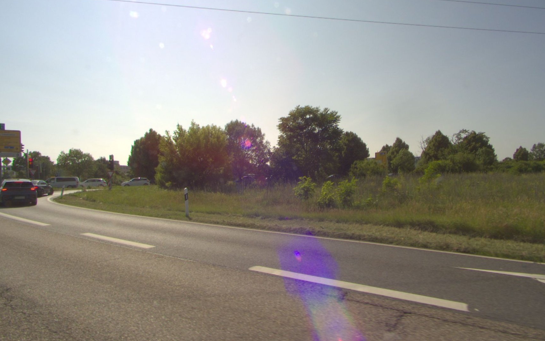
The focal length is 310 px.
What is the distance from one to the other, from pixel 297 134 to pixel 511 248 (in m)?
29.4

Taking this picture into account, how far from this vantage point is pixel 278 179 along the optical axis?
128 feet

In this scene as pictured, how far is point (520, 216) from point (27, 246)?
43.5 ft

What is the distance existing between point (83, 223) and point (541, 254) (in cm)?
1290

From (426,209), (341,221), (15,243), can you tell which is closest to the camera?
(15,243)

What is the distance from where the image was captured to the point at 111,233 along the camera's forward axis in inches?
341

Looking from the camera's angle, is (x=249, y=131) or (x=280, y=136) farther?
(x=280, y=136)

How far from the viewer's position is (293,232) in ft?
29.6

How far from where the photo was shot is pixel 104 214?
43.0ft

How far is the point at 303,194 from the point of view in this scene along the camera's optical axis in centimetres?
1365

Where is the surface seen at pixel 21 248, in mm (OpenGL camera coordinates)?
(-5475, -1621, -6667)

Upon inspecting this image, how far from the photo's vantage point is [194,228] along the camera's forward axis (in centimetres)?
971

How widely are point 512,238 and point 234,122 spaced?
35104 millimetres

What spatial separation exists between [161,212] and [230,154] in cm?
2329

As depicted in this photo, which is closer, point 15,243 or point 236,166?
point 15,243

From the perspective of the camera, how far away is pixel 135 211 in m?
14.4

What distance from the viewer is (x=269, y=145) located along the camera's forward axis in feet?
134

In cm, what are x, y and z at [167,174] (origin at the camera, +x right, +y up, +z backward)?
(-1087, -39, -3222)

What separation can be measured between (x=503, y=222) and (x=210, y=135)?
1157 inches

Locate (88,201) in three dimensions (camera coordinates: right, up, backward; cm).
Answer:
(-1223, -198, -2053)

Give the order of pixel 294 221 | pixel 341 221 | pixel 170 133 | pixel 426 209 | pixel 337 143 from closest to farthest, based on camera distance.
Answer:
pixel 341 221, pixel 294 221, pixel 426 209, pixel 170 133, pixel 337 143

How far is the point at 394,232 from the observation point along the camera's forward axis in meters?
8.66
